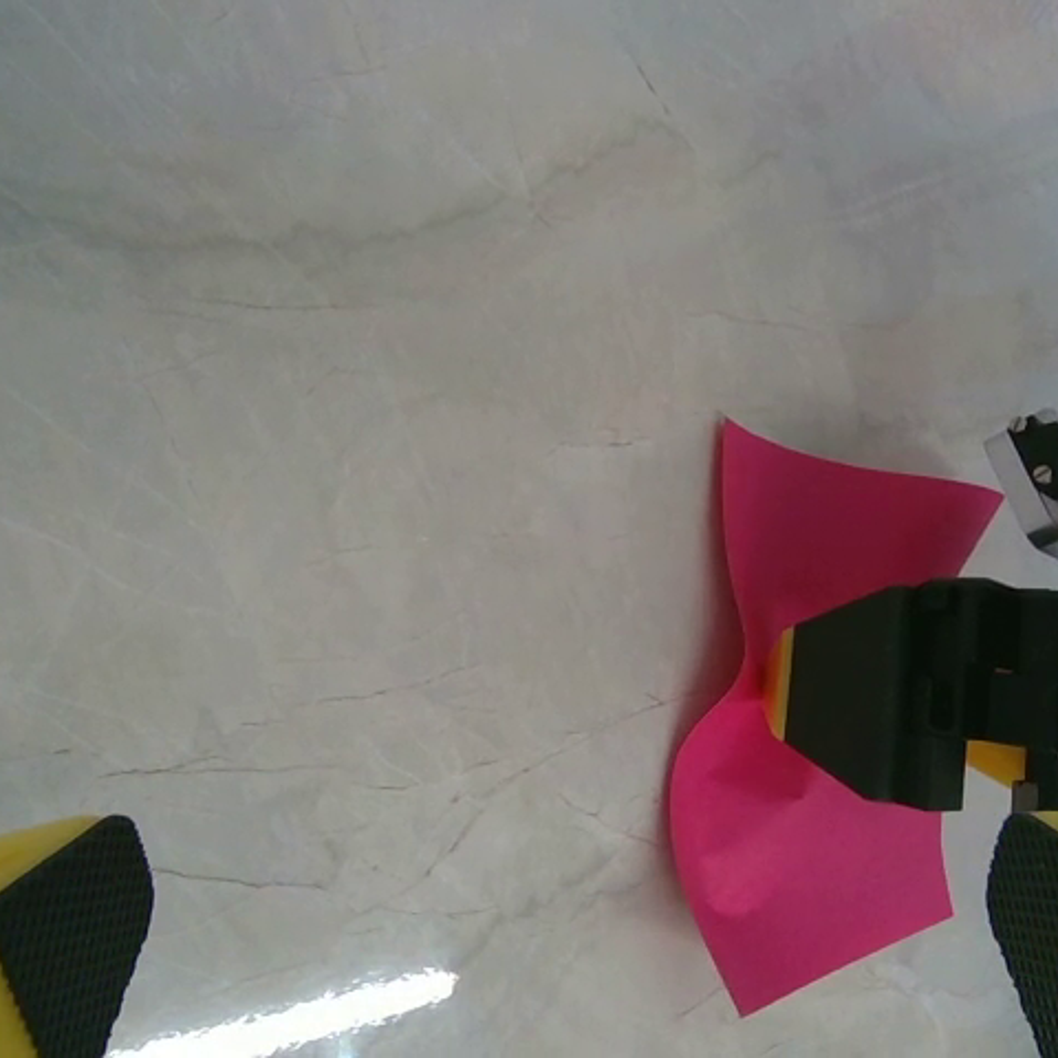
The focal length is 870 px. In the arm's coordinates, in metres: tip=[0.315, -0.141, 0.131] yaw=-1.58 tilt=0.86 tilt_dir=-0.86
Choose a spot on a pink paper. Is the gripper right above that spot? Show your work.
Pink paper: pixel (803, 876)
Going straight down, the gripper lands at: (197, 734)
Offset right in the picture: about 0.209 m
Offset up in the picture: about -0.072 m
Picture right, in the arm's axes = (cos(yaw), sin(yaw)) = (cos(-1.58), sin(-1.58)) = (-0.009, -1.000)
Picture up, in the arm's axes = (-sin(yaw), cos(yaw)) = (1.000, -0.009)
Move = offset right * picture right + offset up * picture up = 0.209 * (-0.009, -1.000) + (-0.072) * (1.000, -0.009) = (-0.074, -0.208) m
Target = tip + move = (0.315, -0.141) + (-0.074, -0.208) = (0.241, -0.349) m
Distance to move = sqrt((-0.074)^2 + (-0.208)^2) = 0.221 m
Lined up (within 0.02 m)? 0.221 >= 0.02, so no
